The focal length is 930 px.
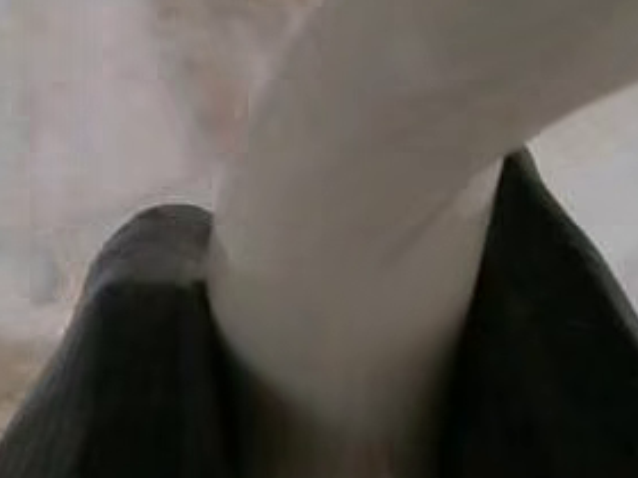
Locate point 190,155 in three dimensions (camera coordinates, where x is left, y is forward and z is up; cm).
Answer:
(9.4, 66.9, 6.1)

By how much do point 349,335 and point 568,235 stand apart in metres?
0.022

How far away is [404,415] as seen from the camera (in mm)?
75

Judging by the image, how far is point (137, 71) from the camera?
66.6 centimetres

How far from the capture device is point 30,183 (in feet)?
2.149

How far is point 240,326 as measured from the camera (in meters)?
0.068

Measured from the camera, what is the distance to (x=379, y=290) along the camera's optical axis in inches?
2.59

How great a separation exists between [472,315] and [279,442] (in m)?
0.018

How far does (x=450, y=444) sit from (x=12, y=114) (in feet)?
2.080

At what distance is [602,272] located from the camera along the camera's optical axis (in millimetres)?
76

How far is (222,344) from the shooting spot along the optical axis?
0.070m

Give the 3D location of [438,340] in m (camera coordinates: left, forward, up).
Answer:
(-0.009, 0.071, -0.007)

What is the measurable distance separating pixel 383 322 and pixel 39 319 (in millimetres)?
624

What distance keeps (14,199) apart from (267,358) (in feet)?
2.051

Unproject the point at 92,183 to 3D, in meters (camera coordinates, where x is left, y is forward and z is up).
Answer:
(0.166, 0.660, 0.041)

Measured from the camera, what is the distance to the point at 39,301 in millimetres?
654

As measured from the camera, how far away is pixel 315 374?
2.73 inches
